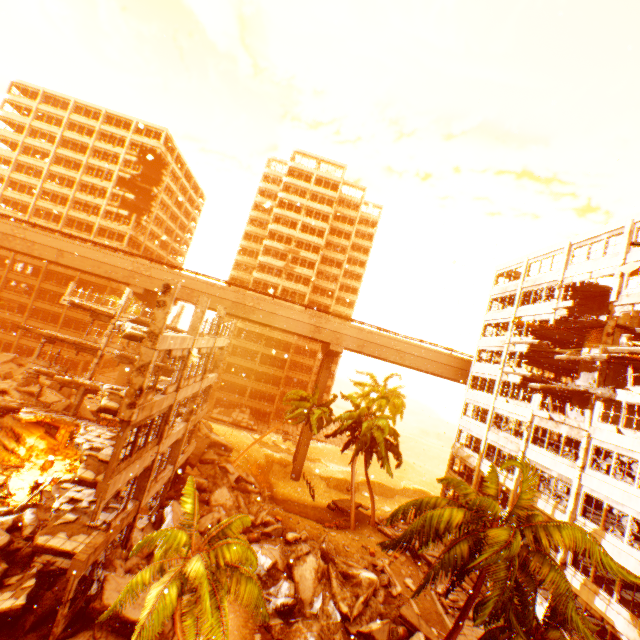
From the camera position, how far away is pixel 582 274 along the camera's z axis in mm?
25125

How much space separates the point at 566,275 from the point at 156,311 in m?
30.6

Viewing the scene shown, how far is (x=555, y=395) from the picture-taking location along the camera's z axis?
1436 inches

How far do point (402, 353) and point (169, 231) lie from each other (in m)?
57.9

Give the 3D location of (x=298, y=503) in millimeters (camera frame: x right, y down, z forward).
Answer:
(-2326, 19855, 34625)

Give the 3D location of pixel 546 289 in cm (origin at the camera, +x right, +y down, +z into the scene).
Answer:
(2032, -274, 2870)

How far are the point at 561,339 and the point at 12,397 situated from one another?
55104mm

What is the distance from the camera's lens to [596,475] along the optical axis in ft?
65.0

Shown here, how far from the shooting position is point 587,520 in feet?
64.3

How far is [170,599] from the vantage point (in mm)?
9070

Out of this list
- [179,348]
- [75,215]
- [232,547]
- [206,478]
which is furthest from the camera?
[75,215]

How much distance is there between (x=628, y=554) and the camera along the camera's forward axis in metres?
17.0

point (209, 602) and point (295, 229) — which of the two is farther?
point (295, 229)

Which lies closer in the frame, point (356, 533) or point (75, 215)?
point (356, 533)

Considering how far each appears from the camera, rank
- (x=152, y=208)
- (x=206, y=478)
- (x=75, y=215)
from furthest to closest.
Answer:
(x=152, y=208) → (x=75, y=215) → (x=206, y=478)

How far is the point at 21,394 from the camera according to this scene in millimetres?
30859

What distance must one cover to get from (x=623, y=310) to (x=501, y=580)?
65.6 feet

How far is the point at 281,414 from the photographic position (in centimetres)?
5888

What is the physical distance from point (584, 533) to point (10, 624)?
2278 centimetres

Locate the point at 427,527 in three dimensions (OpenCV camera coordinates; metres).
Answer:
(4.15, 8.01, 12.35)

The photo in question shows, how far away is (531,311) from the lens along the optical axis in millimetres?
29422

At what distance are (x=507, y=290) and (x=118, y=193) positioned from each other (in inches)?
2281

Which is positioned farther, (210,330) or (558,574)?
(210,330)
